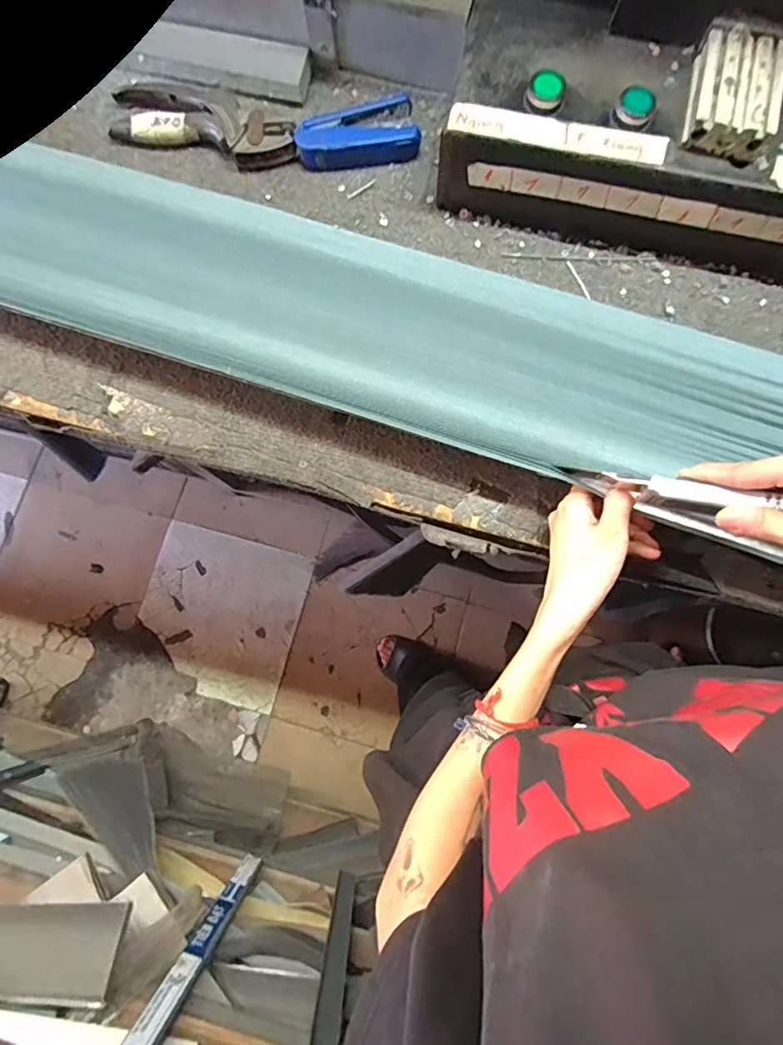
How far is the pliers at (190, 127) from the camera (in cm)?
49.3
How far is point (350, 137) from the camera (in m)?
0.477
